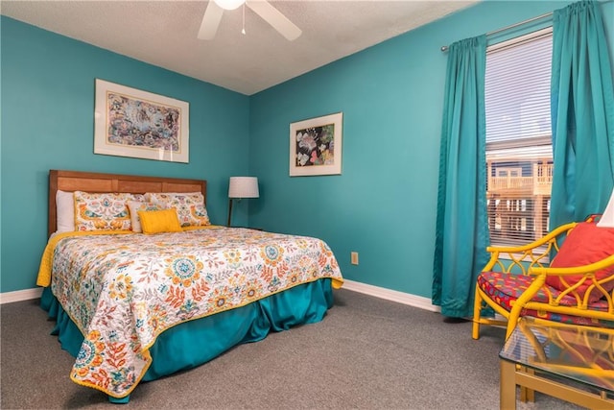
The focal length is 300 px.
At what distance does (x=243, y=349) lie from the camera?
191 cm

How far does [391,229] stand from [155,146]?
2.88 m

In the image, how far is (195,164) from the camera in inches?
156

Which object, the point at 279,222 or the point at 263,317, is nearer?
the point at 263,317

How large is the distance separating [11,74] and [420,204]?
12.7 feet

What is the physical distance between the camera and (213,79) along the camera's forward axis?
3.96m

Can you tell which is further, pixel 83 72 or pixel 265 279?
pixel 83 72

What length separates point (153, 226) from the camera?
9.22ft

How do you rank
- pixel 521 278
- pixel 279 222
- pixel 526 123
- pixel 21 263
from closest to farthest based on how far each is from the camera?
pixel 521 278, pixel 526 123, pixel 21 263, pixel 279 222

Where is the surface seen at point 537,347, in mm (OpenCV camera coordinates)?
(829, 510, 1077)

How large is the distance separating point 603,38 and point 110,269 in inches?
123

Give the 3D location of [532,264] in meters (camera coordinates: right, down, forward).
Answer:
(1.53, 0.40, 2.03)

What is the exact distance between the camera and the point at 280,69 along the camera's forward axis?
3.68 m

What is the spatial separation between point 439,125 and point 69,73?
359cm

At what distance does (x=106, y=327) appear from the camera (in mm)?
1369

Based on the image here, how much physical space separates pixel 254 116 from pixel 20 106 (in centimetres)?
256

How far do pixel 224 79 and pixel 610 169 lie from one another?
12.8 ft

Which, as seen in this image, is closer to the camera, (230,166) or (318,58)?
(318,58)

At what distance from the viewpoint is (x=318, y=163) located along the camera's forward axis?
3605 millimetres

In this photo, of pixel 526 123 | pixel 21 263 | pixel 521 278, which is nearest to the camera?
pixel 521 278

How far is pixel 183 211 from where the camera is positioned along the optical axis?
331 centimetres

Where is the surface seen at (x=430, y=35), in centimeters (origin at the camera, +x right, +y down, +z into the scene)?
(111, -152, 269)

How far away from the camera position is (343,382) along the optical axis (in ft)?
5.11
